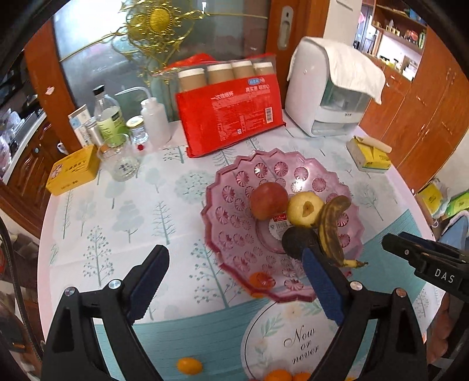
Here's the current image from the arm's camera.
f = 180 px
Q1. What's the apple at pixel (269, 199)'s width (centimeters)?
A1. 6.7 cm.

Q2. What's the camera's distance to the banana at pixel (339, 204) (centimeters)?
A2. 25.9 cm.

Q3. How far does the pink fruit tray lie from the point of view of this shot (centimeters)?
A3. 28.7 cm.

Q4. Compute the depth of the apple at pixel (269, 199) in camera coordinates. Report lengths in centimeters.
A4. 28.6 cm.

